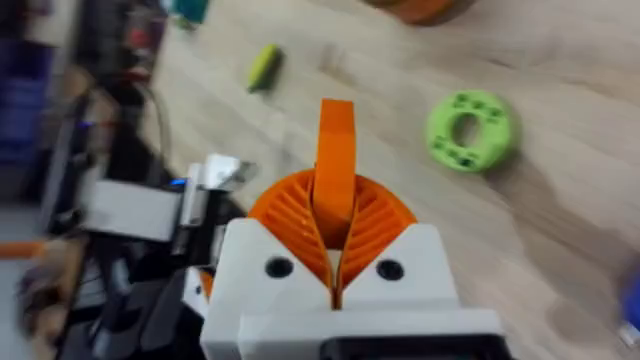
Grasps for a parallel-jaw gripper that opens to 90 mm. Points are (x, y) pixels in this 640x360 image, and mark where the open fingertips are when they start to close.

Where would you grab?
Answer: [[446, 174], [470, 134]]

